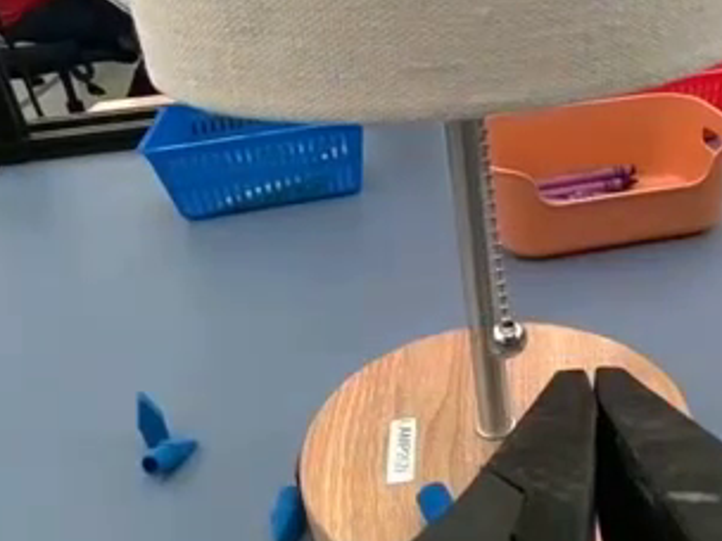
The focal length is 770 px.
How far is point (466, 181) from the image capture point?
0.222 metres

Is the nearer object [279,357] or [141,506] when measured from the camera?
[141,506]

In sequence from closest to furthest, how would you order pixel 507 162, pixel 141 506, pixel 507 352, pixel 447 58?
pixel 447 58 < pixel 507 352 < pixel 141 506 < pixel 507 162

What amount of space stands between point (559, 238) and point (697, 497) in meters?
0.378

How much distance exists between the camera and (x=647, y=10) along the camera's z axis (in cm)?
14.0

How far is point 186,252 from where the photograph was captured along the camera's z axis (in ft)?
1.752

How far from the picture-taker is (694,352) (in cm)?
34.1

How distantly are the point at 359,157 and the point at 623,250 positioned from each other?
8.17 inches

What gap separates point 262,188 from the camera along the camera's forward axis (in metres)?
0.567

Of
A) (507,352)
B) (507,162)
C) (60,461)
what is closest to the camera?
(507,352)

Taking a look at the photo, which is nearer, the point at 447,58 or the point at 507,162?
the point at 447,58

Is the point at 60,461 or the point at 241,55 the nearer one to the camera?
the point at 241,55

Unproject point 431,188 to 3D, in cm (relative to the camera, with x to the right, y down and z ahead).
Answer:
(5.2, -5.9, 56.5)

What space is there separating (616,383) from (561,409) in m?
0.013

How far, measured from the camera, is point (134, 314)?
471 mm

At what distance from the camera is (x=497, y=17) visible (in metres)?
0.136

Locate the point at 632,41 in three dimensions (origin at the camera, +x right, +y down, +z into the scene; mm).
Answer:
(51, -44, 141)

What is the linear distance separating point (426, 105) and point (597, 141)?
392 millimetres

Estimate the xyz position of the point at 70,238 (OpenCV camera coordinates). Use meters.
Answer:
(-0.197, -0.022, 0.588)

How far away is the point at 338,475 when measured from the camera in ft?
0.881

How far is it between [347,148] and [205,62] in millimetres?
393

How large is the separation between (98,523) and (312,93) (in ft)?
0.762

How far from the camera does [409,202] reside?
549mm
